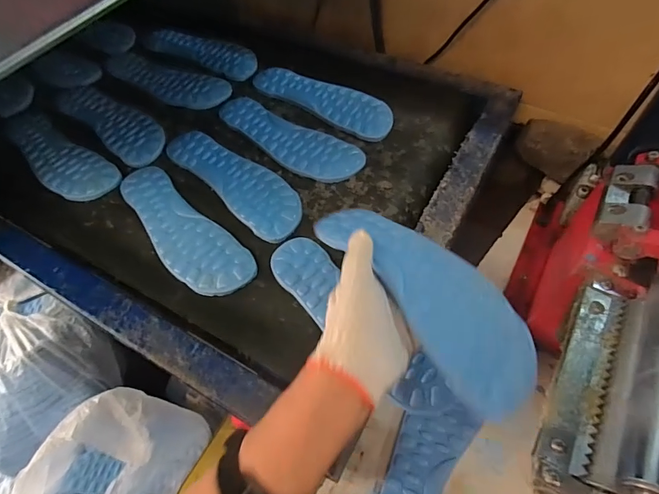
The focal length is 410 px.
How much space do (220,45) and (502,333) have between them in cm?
68.5

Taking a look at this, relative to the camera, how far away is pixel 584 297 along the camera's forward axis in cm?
34.0

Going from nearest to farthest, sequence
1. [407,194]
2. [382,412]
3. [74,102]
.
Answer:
1. [382,412]
2. [407,194]
3. [74,102]

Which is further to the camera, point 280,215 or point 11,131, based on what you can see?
point 11,131

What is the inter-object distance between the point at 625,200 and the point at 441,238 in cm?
18.2

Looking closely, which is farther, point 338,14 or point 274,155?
point 338,14

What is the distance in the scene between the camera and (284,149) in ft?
1.912

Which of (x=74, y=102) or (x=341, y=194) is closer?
(x=341, y=194)

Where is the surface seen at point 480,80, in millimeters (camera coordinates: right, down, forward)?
(238, -263, 642)

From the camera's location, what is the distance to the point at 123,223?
538 millimetres

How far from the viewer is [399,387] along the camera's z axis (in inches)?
15.31

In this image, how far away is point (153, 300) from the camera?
1.536ft

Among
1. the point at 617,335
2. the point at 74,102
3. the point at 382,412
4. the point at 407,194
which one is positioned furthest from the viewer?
the point at 74,102

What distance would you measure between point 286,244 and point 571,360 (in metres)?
0.315

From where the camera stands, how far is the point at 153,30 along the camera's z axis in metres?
0.797

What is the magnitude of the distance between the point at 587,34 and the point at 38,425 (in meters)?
1.099

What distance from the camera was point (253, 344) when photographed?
437mm

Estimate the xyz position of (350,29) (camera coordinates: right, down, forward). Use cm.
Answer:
(3.8, -38.0, 71.0)

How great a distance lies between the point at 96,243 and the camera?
20.61 inches

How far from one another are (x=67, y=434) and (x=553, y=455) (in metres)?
0.717

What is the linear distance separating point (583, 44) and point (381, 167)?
318mm

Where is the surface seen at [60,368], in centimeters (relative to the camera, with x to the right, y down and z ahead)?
(-50.6, 22.8, 76.5)

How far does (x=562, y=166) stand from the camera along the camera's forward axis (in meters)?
0.607
